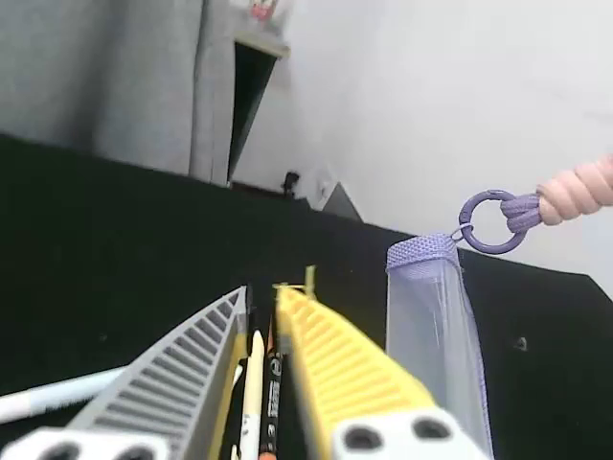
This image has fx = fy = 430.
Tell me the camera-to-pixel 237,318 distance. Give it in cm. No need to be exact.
12 cm

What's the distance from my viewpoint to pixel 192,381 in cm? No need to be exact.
9 cm

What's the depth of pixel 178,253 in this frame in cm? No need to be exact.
36 cm

